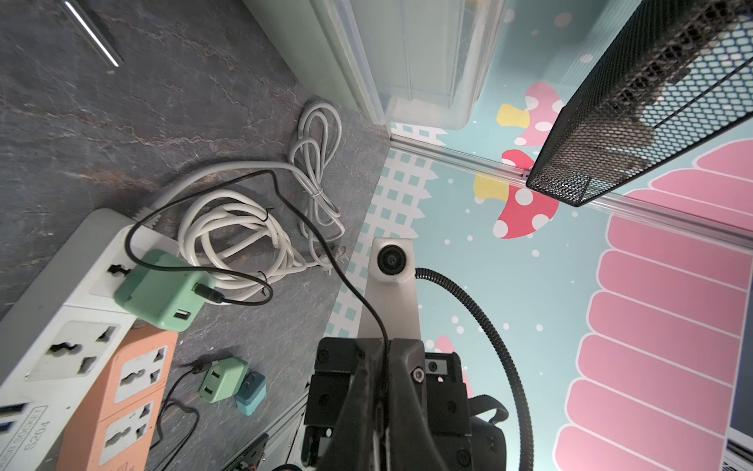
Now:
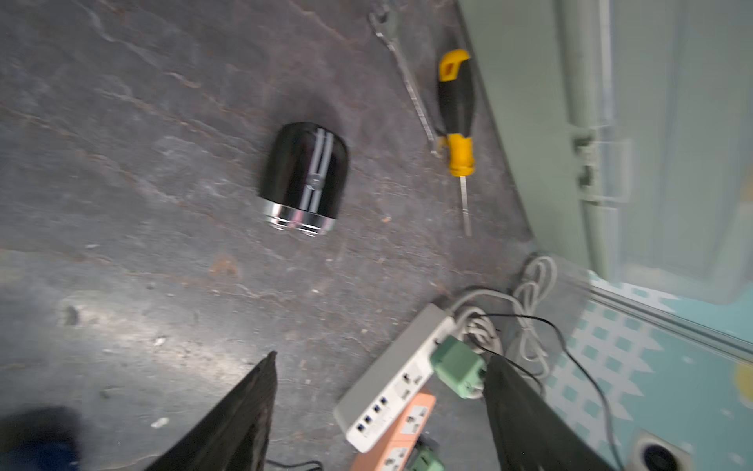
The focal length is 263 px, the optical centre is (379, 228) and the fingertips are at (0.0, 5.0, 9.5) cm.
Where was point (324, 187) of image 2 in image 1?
out of view
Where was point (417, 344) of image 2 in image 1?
[66, 295]
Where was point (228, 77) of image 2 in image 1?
out of view
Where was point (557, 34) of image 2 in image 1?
out of view
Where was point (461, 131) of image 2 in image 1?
out of view
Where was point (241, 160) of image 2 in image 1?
out of view
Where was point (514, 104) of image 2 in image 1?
out of view
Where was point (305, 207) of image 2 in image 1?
out of view
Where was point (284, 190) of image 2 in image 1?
out of view
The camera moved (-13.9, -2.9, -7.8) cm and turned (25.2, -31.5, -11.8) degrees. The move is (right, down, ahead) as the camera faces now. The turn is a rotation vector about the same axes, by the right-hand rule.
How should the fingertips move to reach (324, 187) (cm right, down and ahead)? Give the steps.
Match in image 1: out of view, so can't triangulate
Depth ~ 17.9 cm
Right of the camera = (x - centre x) * depth / focal length = (324 - 379) * 17.9 / 263 = -3.7 cm
Down from the camera = (y - centre y) * depth / focal length = (187 - 228) * 17.9 / 263 = -2.8 cm
From the fingertips = (right, down, depth) - fingertips = (-3.7, -2.8, 17.9) - (0.0, 5.0, 9.5) = (-3.7, -7.8, 8.4) cm
Is that point where the fingertips would close? no
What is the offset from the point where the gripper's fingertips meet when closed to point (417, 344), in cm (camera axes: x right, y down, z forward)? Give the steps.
Match in image 1: (66, 295)
Lens distortion: small
With the camera's turn undone = (66, 295) rotated by (-25.2, 31.5, 11.8) degrees = (257, 346)
Shift in x = 257 - 417 = -160 px
Pixels from centre = 257 - 379 = -122 px
Depth = (focal length * move right - pixels from centre * move ahead) / shift = (263 * (-13.9) - (-122) * (-7.8)) / (-160) = (-3655.7 - 951.6) / (-160) = -4607.3 / (-160) = 28.8 cm
Right of the camera ~ 4.2 cm
Down from the camera ~ 11.9 cm
From the fingertips = (right, down, depth) - fingertips = (4.2, 11.9, 28.8) - (0.0, 5.0, 9.5) = (4.2, 6.9, 19.3) cm
Is that point where the fingertips would close? no
